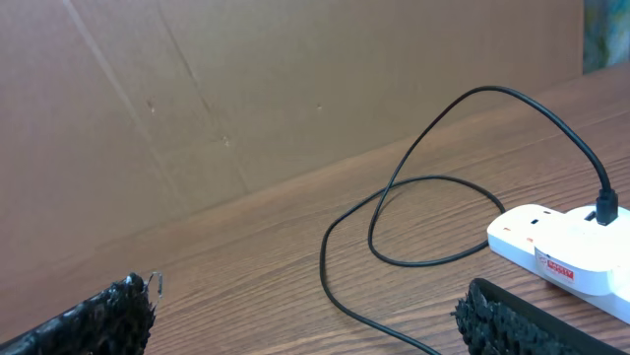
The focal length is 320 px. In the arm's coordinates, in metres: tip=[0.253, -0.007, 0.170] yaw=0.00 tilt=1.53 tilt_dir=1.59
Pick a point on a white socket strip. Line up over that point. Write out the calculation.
White socket strip: at (569, 249)
Spot straight below the gripper: below the picture
Gap right in the picture ≈ 0.145 m
Gap up in the picture ≈ 0.112 m
Picture right, in the arm's axes = (cos(yaw), sin(yaw)) = (cos(0.00), sin(0.00)) = (1.000, 0.000)
Picture up, in the arm's axes = (-sin(yaw), cos(yaw)) = (0.000, 1.000)
Move = gap right × picture right + gap up × picture up = 0.145 × (1.000, 0.000) + 0.112 × (0.000, 1.000) = (0.145, 0.112) m
New position = tip + move = (0.253, -0.007) + (0.145, 0.112) = (0.398, 0.105) m
Length of the move = √(0.145² + 0.112²) = 0.183 m
Lined up before the move (within 0.02 m)? 0.183 ≥ 0.02, so no
